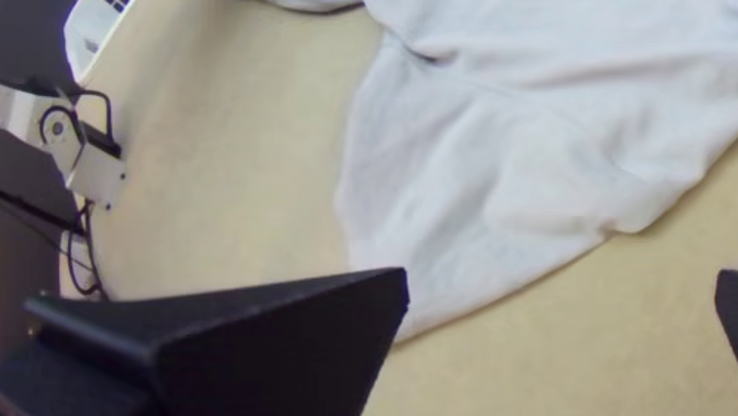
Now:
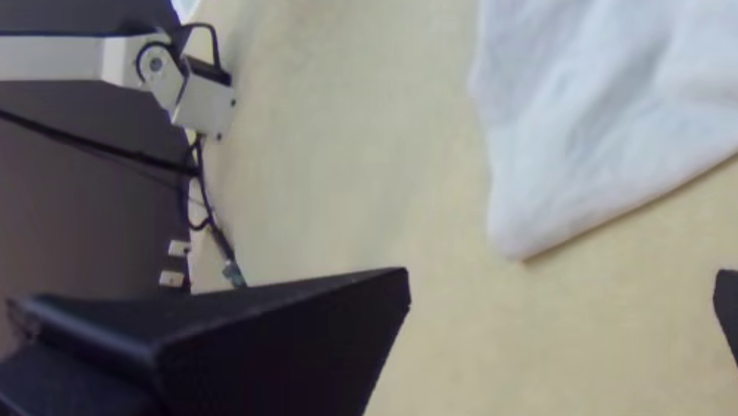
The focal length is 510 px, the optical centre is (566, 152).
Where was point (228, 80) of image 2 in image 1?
[119, 153]
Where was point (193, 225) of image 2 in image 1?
[80, 288]
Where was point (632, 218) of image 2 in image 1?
[463, 322]
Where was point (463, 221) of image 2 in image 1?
hidden
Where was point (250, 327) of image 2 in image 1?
on the gripper
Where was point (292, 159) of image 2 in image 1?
[177, 243]
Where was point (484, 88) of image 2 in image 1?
[347, 205]
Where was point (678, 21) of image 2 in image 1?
[505, 164]
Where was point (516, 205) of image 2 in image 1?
hidden
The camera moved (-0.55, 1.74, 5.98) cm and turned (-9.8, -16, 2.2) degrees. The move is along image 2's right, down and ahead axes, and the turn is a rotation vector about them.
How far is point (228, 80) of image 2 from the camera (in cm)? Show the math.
In image 1: (119, 153)
Lens distortion: too large to triangulate
Depth ≈ 45.2 cm
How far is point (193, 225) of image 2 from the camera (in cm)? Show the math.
In image 1: (80, 288)
Lens distortion: too large to triangulate
Depth ≈ 43.3 cm
